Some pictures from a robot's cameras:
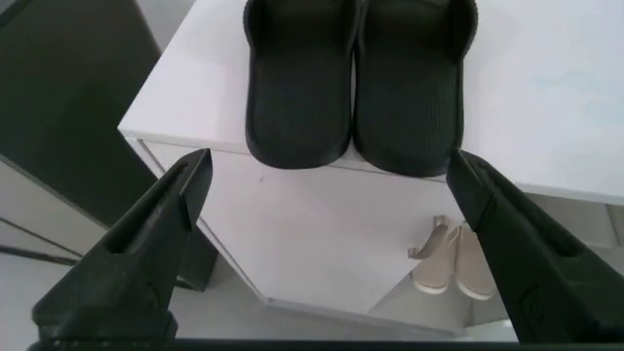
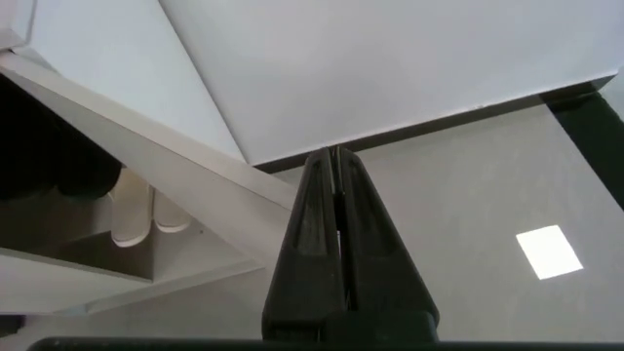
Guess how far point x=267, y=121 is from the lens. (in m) 0.597 m.
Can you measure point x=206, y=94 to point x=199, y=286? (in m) 0.512 m.
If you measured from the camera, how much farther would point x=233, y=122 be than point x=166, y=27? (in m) 0.185 m.
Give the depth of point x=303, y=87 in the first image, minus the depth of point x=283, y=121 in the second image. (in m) -0.336 m.
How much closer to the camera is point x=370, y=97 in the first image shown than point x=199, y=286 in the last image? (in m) 0.523 m.
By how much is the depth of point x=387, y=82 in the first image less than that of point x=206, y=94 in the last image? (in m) 0.219 m.
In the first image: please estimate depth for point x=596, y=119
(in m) 0.291 m.
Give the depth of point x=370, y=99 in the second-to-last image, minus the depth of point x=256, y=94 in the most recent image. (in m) -0.267 m.
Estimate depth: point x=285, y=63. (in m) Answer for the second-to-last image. 0.282 m.
